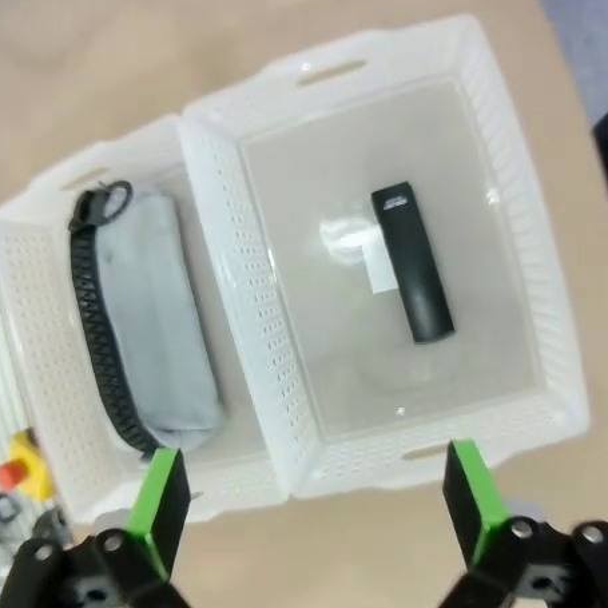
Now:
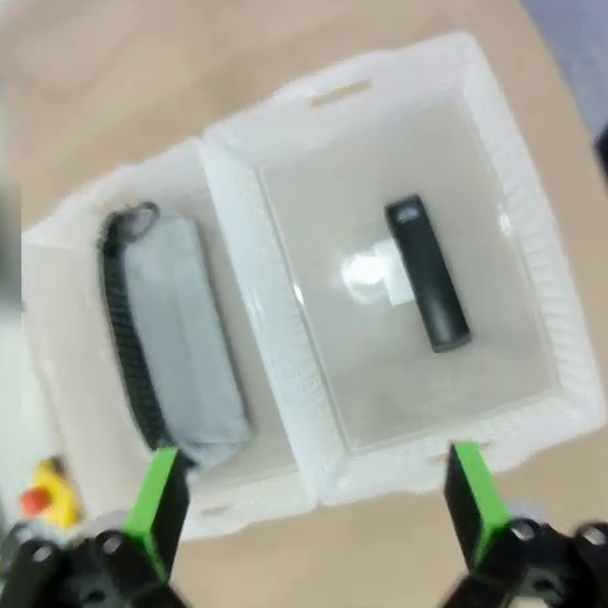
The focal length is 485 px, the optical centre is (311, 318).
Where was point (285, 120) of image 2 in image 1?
[269, 97]
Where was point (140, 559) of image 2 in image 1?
on the gripper
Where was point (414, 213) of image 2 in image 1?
[403, 201]
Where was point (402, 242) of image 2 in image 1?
[388, 229]
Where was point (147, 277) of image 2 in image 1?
[121, 257]
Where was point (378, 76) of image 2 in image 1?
[371, 54]
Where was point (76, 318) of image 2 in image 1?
[49, 295]
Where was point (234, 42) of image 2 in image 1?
[220, 9]
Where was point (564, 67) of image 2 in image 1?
[563, 46]
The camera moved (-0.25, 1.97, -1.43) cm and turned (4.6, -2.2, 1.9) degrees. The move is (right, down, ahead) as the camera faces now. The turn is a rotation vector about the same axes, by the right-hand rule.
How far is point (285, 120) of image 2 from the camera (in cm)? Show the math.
Match in image 1: (269, 97)
Lens distortion: too large to triangulate
Depth ≈ 35.0 cm
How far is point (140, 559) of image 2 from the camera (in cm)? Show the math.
Match in image 1: it moves with the camera, so can't triangulate
Depth ≈ 8.9 cm
